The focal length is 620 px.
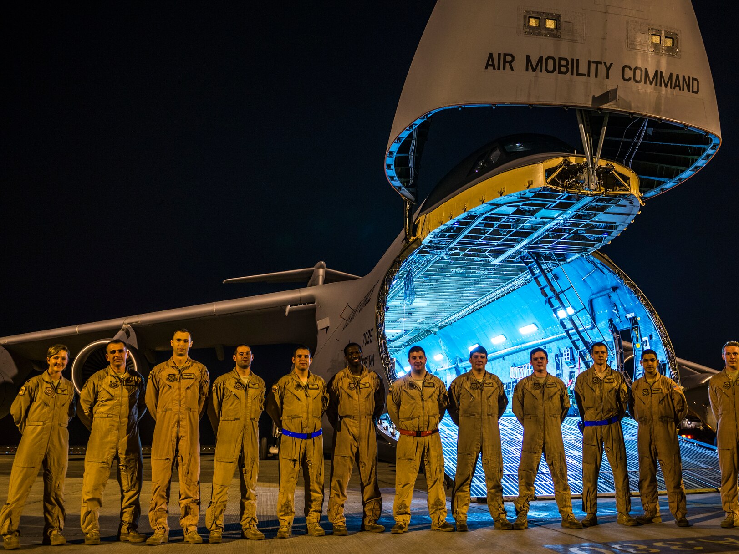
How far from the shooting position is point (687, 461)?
24.7ft

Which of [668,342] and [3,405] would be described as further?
[3,405]

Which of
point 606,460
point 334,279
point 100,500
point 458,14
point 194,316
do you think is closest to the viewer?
point 100,500

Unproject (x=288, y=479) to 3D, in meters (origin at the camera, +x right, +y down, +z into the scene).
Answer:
(-0.67, 1.70, 5.22)

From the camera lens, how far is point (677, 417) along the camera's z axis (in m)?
5.86

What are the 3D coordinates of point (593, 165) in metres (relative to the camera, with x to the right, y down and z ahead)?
(2.33, -1.16, 6.51)

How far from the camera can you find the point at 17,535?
4.55m

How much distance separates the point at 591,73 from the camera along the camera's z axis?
20.5 ft

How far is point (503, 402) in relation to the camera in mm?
5805

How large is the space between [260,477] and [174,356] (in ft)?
17.8

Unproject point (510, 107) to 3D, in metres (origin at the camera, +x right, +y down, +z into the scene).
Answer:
(1.47, -1.76, 6.51)

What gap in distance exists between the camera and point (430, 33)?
671 cm

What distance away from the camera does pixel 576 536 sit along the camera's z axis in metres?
4.99

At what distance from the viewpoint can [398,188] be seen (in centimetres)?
824

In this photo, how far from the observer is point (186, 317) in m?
11.7

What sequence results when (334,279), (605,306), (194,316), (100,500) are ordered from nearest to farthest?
(100,500) → (605,306) → (194,316) → (334,279)

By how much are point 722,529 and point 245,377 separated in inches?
167

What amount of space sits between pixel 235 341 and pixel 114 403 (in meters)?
9.14

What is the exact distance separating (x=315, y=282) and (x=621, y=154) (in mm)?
7709

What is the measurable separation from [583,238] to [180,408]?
5.93m

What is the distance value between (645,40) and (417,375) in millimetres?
4070

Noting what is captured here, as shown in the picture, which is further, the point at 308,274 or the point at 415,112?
the point at 308,274

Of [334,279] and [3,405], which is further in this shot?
[334,279]
